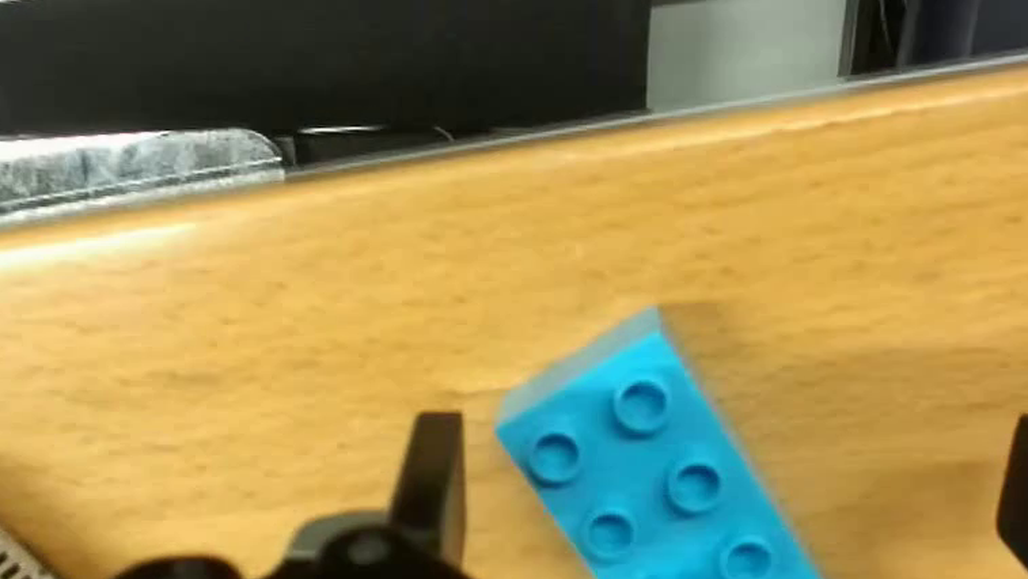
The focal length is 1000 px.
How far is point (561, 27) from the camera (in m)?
0.289
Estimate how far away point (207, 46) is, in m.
0.298
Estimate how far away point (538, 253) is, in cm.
17.7
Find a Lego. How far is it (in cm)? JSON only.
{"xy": [670, 511], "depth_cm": 17.5}
